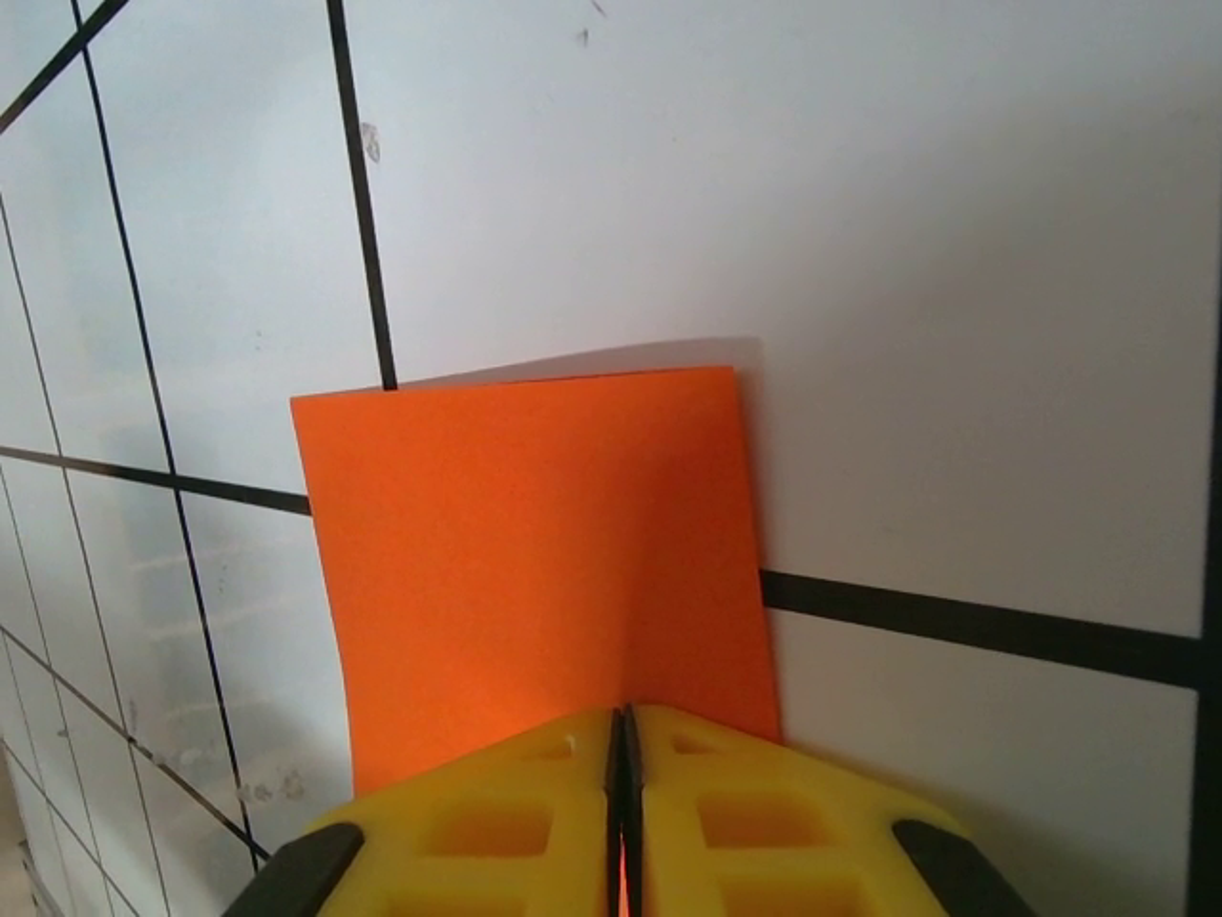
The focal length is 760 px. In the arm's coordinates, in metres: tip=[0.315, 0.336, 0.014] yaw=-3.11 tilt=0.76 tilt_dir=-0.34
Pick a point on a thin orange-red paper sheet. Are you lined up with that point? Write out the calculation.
Thin orange-red paper sheet: pixel (541, 554)
Spot straight below the gripper: (636, 738)
Offset right in the image ~ -0.013 m
Offset up in the image ~ 0.021 m
Image right, in the arm's axes = (cos(yaw), sin(yaw)) = (cos(-3.11), sin(-3.11)) = (-1.000, -0.032)
Image up, in the arm's axes = (-sin(yaw), cos(yaw)) = (0.032, -1.000)
Move = offset right * image right + offset up * image up = -0.013 * (-1.000, -0.032) + 0.021 * (0.032, -1.000) = (0.014, -0.021) m
New position = tip + move = (0.315, 0.336) + (0.014, -0.021) = (0.329, 0.315) m
Length of the move = sqrt(0.014**2 + (-0.021)**2) = 0.025 m
Lined up (within 0.02 m)? 0.025 >= 0.02, so no
